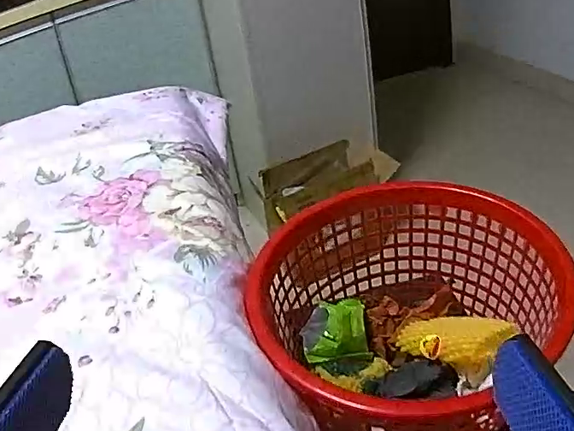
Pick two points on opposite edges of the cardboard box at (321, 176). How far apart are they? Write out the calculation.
Real span ≈ 32.7 cm
Edge pixels: (264, 202), (380, 150)
Span in the image = √((380 - 264)² + (202 - 150)²) = 127 px
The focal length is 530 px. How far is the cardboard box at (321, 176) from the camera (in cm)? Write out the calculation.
Depth = focal length · real span / span in the image = 530 · 32.7 / 127 = 136.5 cm
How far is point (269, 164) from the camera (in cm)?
130.0
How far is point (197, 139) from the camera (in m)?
0.51
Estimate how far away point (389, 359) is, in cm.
38.0
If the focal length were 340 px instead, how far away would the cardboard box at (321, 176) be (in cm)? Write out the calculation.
Depth = focal length · real span / span in the image = 340 · 32.7 / 127 = 87.5 cm
